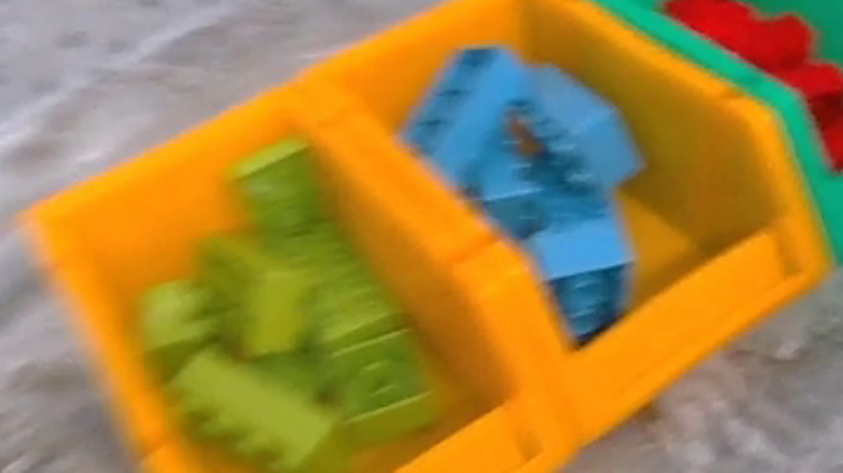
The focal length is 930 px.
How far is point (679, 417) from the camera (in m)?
0.34
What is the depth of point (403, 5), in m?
0.54
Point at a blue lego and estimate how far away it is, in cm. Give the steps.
Position in the image: (455, 125)
Endpoints: (435, 86), (499, 130)
Size in the image = sqrt((499 - 435)**2 + (130 - 86)**2) = 78 px
True size ~ 3.4 cm
Depth = focal length * true size / size in the image = 930 * 3.4 / 78 = 40.5 cm
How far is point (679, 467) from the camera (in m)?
0.33
